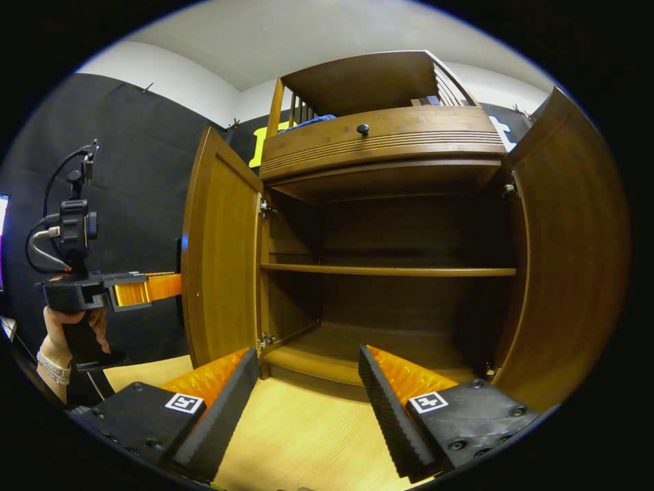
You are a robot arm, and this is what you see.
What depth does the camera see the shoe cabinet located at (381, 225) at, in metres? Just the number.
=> 0.72
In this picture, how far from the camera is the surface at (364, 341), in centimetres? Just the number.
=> 61
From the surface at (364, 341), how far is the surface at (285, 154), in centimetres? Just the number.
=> 64
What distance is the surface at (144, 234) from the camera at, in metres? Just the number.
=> 0.70
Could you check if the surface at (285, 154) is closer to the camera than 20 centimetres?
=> No
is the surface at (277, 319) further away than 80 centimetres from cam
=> No
